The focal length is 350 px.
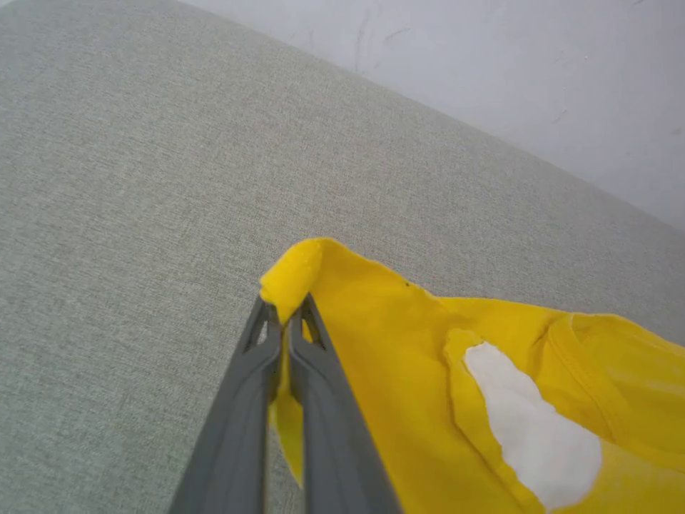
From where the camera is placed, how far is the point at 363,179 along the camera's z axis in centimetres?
23.3

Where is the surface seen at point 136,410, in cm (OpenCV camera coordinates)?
(-7.9, 6.0, 12.7)

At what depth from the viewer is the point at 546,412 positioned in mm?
165

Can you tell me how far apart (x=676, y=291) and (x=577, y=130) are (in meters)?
0.250

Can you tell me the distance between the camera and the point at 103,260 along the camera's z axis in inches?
5.83

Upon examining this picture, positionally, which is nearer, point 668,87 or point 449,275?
point 449,275

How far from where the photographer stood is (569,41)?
0.384 metres

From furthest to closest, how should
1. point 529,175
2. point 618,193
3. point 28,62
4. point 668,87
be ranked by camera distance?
point 618,193
point 668,87
point 529,175
point 28,62

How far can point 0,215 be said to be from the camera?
5.56 inches

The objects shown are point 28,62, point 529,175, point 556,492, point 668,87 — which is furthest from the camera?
point 668,87

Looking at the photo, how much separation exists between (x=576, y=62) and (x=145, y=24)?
437mm

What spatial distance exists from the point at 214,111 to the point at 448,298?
0.184 meters

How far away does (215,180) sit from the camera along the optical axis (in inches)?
7.49

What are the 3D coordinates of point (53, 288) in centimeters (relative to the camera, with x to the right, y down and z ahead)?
(-12.5, 1.4, 13.6)

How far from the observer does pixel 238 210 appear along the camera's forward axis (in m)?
0.185

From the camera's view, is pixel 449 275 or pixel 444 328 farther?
pixel 449 275

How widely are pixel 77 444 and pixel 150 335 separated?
0.046 metres

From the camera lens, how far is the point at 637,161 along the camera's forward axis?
0.481m

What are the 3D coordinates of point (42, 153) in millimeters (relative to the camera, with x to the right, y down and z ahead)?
(-158, -55, 163)

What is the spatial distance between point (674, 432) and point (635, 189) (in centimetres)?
43.2

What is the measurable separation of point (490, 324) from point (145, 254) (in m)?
0.176

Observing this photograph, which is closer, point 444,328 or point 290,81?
point 444,328

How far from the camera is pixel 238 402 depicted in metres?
0.063
